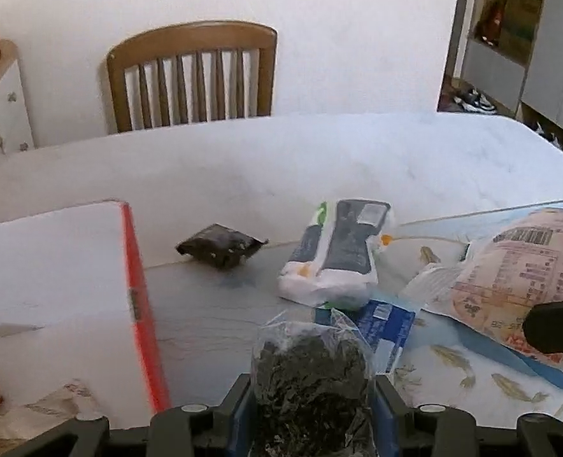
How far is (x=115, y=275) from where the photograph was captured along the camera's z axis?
1.204ft

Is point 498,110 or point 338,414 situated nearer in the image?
point 338,414

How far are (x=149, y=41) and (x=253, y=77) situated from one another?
31.9 cm

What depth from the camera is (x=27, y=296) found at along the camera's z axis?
349 millimetres

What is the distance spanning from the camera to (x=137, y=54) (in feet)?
3.523

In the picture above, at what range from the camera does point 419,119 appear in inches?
29.58

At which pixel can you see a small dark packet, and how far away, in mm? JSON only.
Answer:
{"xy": [219, 246], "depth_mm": 421}

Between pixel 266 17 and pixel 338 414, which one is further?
pixel 266 17

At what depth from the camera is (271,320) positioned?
396mm

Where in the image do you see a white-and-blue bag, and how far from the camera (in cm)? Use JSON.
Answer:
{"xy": [337, 262], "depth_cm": 38.4}

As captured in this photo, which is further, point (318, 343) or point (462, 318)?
point (462, 318)

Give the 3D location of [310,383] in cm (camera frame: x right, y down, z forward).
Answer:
(0.8, 4.5, 13.4)

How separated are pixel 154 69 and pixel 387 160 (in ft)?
2.539

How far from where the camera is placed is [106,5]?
1.073 metres

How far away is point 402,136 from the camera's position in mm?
693

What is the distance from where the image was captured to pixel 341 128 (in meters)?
0.699

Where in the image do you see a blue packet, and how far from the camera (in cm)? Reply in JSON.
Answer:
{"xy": [391, 323], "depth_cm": 37.7}

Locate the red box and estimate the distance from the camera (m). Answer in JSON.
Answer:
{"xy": [139, 307], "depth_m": 0.269}

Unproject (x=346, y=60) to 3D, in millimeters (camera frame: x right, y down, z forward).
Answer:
(189, -507, 1365)

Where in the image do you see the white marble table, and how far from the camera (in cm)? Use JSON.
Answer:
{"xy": [254, 167], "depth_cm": 59.9}

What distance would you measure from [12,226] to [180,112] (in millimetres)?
979

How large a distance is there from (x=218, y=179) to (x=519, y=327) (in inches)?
17.93
